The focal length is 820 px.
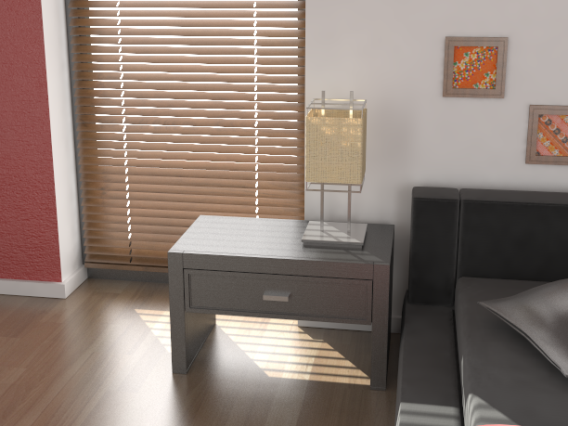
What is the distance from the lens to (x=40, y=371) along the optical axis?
2.74 metres

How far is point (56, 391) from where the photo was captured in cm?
262

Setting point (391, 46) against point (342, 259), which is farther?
point (391, 46)

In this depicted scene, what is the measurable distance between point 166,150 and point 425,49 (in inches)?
44.2

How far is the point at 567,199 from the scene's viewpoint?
2.65m

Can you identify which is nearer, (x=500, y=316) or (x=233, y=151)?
(x=500, y=316)

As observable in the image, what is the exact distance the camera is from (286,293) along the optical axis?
2.59 meters

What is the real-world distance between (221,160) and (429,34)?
0.98 m

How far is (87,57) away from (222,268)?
117cm

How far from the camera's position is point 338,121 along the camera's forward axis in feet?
8.35

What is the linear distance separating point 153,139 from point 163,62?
1.03 feet

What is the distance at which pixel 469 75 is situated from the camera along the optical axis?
2730mm

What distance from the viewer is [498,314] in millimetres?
2301

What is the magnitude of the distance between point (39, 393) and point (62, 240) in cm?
84

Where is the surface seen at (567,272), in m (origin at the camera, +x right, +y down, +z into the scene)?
(0.91, 0.19, 2.68)

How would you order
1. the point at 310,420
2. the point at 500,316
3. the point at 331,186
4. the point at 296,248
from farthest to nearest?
the point at 331,186 > the point at 296,248 > the point at 310,420 > the point at 500,316

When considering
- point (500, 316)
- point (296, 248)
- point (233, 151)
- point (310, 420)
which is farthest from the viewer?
point (233, 151)

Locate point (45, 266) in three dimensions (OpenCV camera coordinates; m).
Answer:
(-0.96, 0.22, 3.32)

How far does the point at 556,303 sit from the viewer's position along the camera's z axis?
2.20m

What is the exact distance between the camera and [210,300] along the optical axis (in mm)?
2645

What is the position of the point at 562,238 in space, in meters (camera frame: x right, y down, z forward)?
(0.89, 0.08, 2.65)

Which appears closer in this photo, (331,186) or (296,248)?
(296,248)

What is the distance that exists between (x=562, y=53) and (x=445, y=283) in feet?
2.76
